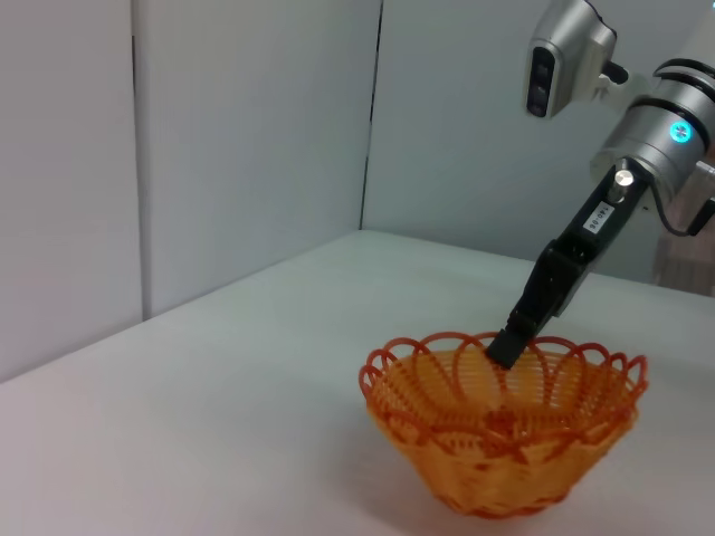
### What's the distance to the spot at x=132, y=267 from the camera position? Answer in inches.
Somewhere near 20.5 inches.

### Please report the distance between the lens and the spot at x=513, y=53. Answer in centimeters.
It's 76.5 centimeters away.

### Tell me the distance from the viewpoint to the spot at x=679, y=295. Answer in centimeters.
Close to 73.2 centimeters.

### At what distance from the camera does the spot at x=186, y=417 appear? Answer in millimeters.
Around 421 millimeters.

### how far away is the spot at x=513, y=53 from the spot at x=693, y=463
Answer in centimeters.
Roughly 50.3 centimeters.

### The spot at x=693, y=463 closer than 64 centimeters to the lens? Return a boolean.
true

